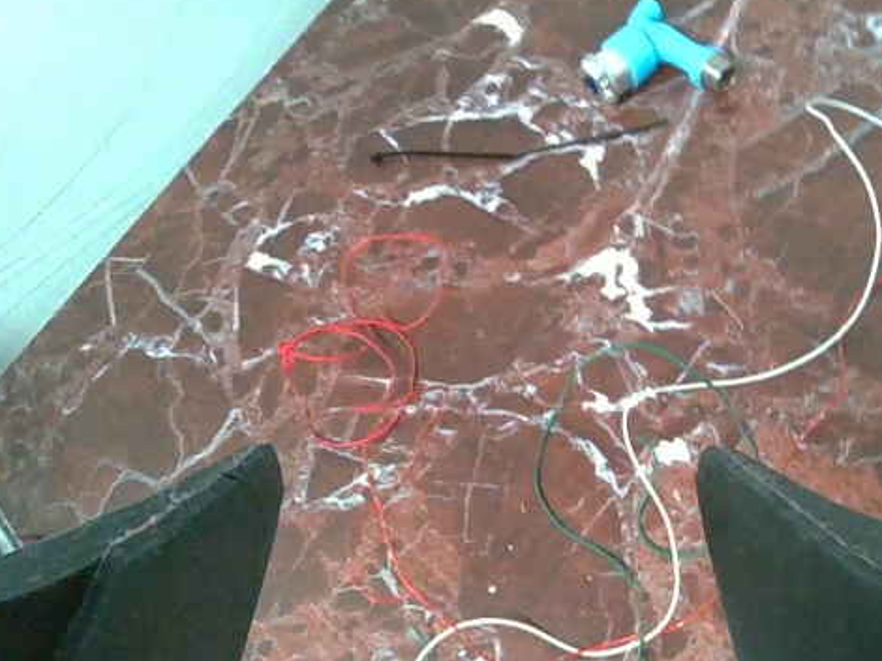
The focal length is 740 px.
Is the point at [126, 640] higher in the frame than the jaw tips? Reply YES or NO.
NO

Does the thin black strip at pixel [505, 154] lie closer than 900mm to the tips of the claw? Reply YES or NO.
YES

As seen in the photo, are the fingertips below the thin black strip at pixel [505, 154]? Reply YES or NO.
YES

